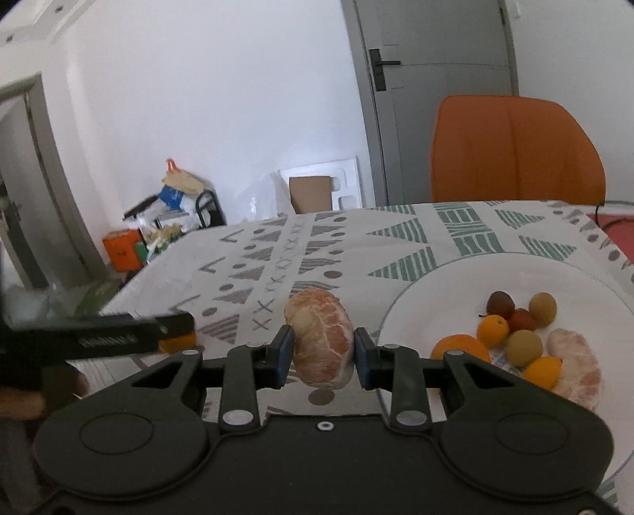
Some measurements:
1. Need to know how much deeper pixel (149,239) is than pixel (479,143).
132 cm more distance.
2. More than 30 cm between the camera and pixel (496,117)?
Yes.
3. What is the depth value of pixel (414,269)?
Approximately 29 cm.
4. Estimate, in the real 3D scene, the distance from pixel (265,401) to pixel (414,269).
~19 cm
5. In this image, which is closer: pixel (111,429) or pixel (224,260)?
Pixel (111,429).
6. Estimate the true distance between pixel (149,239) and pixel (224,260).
187 cm or so.
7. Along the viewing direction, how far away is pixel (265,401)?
About 20 cm from the camera.
